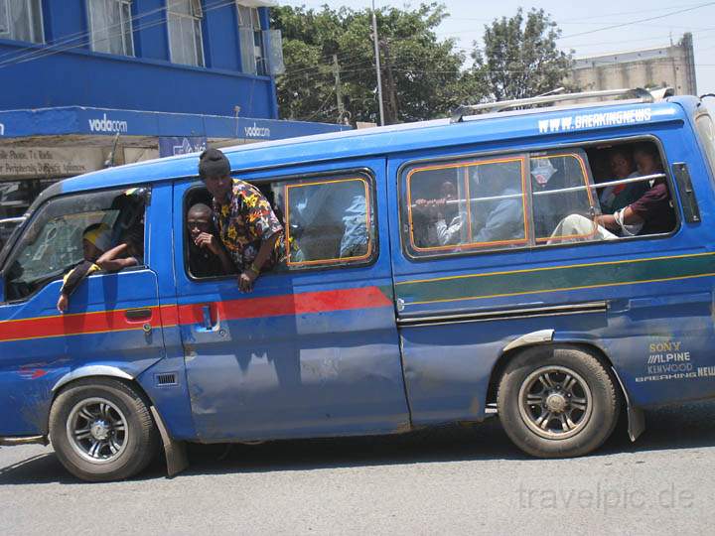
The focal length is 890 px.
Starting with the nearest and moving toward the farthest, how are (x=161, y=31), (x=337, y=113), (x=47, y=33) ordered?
(x=47, y=33)
(x=161, y=31)
(x=337, y=113)

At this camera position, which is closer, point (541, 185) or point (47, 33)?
point (541, 185)

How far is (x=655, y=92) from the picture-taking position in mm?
6090

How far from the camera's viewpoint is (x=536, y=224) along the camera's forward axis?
19.2 feet

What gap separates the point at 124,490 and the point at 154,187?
2175 millimetres

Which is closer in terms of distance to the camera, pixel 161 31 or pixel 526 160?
pixel 526 160

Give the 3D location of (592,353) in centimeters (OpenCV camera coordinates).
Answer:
(155, 57, 586)

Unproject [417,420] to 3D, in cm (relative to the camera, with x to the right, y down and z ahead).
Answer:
(41, 105, 611)

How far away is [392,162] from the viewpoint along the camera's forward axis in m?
6.04

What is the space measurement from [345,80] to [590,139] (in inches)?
1401

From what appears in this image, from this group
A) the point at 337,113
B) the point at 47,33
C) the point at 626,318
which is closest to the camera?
the point at 626,318

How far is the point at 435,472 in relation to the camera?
19.6 feet

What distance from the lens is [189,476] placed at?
21.4 feet

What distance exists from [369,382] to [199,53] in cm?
1856

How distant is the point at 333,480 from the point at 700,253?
2828mm

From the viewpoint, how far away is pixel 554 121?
19.2 ft

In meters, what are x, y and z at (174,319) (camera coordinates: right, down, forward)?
(-1.29, 0.36, 6.27)

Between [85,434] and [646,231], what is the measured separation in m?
4.23

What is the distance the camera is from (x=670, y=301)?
18.6 ft

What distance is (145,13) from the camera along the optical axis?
2089 cm

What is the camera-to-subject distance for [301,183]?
6.15 metres

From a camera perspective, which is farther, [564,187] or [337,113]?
[337,113]

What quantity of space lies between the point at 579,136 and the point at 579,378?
1593 mm
